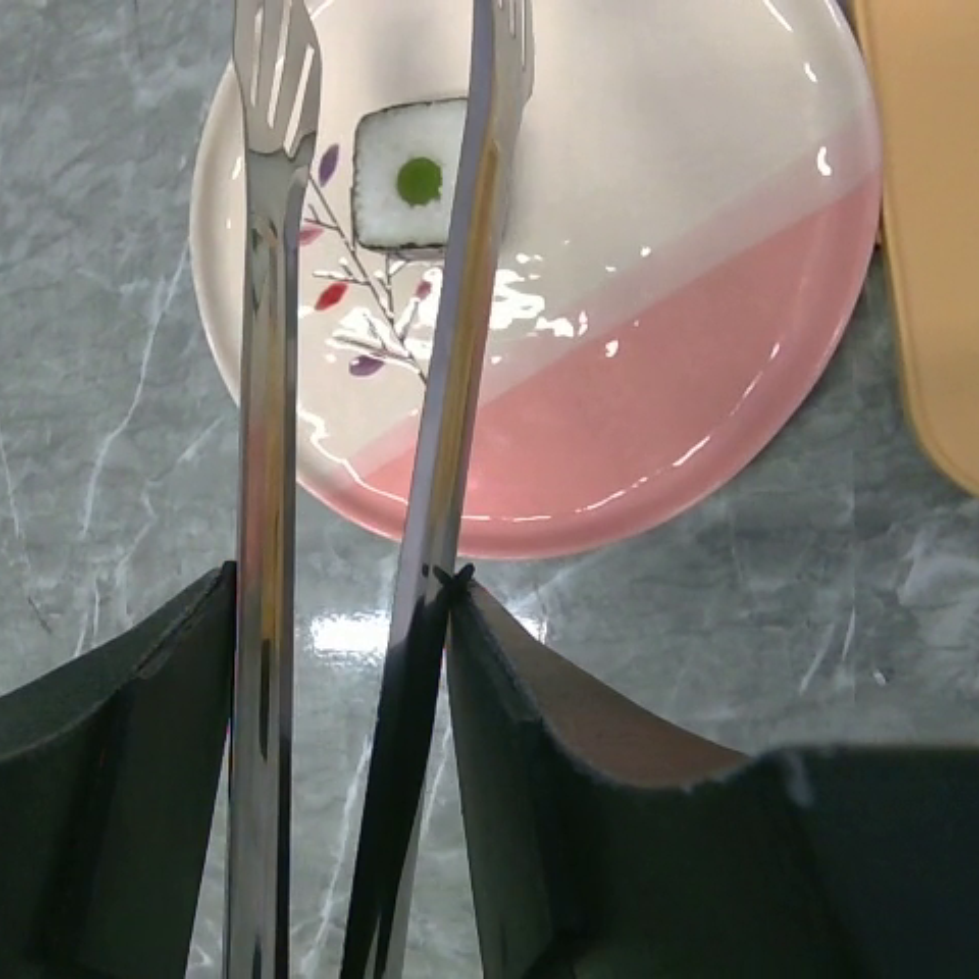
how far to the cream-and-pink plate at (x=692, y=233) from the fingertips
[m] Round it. 0.16
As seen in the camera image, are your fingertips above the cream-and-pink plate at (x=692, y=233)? no
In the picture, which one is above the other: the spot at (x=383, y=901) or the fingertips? the fingertips
